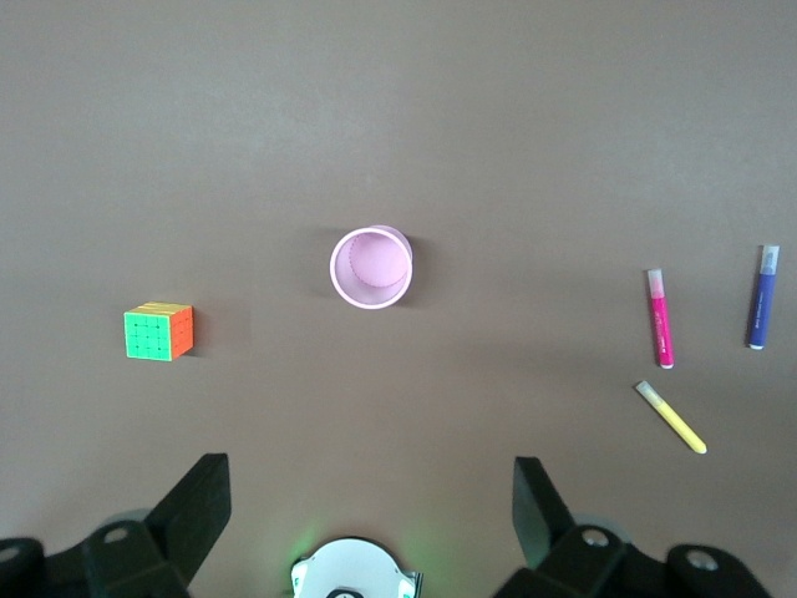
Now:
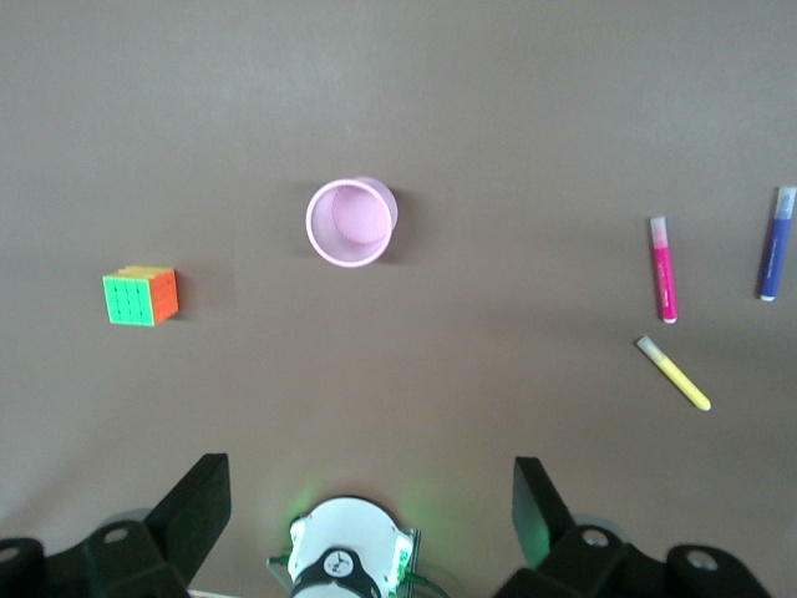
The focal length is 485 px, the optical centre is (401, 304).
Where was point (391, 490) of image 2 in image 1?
[395, 531]
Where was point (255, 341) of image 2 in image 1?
[268, 379]
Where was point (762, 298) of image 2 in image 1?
[752, 347]
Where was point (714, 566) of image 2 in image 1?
on the gripper
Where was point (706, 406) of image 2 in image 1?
[702, 450]
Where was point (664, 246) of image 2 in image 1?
[661, 296]
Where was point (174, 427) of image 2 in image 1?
[179, 464]
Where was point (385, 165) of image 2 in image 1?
[402, 214]
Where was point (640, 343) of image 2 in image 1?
[639, 387]
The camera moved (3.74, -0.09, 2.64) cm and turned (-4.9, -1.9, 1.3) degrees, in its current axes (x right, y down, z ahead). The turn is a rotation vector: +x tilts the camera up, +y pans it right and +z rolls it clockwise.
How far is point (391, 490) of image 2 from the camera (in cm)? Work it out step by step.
In image 1: (395, 531)
Lens distortion: small
With the camera's turn undone = (395, 531) rotated by (4.9, 1.9, -1.3) degrees = (416, 482)
Shift in x = 416 - 391 = 25 px
Pixels from centre = 416 - 401 = 15 px
Depth = (focal length * move right - pixels from centre * move ahead) / shift = (485 * 3.74 - 15 * 2.64) / 25 = (1813.9 - 39.6) / 25 = 1774.3 / 25 = 71.0 cm
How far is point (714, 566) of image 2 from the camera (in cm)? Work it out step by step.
In image 1: it moves with the camera, so can't triangulate
Depth by eye: about 9.3 cm
